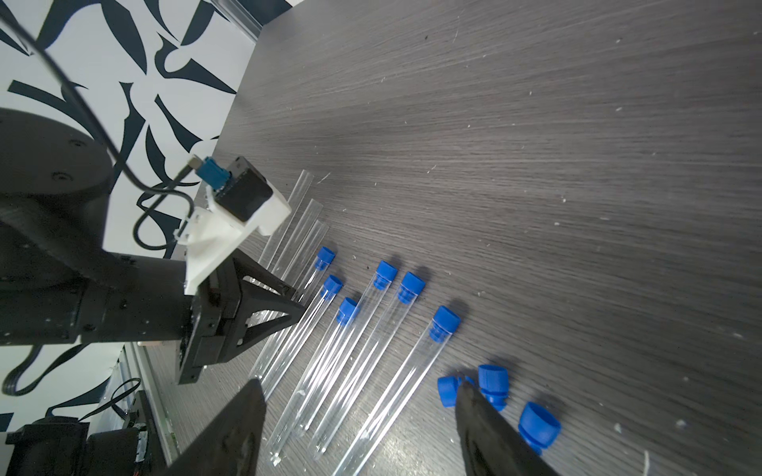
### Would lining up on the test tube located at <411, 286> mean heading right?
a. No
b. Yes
b.

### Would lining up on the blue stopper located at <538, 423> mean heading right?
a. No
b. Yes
b.

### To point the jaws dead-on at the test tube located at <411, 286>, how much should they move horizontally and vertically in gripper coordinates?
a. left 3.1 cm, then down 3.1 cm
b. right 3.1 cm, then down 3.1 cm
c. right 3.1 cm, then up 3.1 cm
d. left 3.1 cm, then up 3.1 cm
b.

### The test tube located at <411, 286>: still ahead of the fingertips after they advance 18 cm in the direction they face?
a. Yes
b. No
b.

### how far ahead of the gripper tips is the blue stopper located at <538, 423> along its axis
1.9 cm

